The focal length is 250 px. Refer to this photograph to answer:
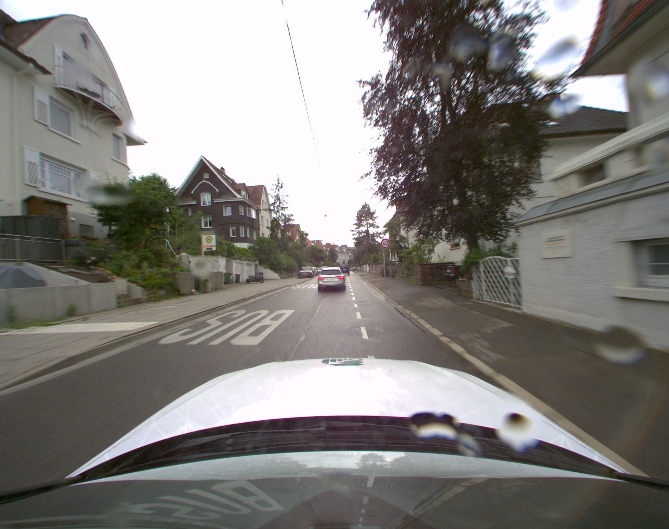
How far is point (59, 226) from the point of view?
10.7 m

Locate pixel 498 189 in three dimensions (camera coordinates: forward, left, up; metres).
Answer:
(7.44, -4.75, 2.15)

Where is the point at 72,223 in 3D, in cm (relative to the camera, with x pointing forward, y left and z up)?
(1282, 1364, 199)

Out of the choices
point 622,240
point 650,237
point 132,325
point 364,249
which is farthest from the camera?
point 364,249

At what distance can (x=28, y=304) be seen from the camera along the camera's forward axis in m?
6.85

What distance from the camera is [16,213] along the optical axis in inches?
418

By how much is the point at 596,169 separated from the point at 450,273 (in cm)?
793

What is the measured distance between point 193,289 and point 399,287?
37.8 ft

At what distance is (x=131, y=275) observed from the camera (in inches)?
442

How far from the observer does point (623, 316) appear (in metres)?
3.84

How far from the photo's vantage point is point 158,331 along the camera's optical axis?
5.78 metres

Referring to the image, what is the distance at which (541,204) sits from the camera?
5.48 meters

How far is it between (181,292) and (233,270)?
13690 mm

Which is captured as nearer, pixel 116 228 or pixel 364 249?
pixel 116 228

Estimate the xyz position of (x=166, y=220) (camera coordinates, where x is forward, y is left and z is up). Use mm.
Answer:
(13969, 9630, 2324)

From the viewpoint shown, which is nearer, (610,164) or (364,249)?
(610,164)

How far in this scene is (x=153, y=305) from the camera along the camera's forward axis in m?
9.50

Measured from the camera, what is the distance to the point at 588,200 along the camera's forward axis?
13.8 ft

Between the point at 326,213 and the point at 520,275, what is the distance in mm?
26480

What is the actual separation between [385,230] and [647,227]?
2218 cm

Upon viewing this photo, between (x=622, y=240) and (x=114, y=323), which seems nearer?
(x=622, y=240)

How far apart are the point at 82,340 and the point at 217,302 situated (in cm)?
441

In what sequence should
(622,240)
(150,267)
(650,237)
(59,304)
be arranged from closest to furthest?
(650,237)
(622,240)
(59,304)
(150,267)
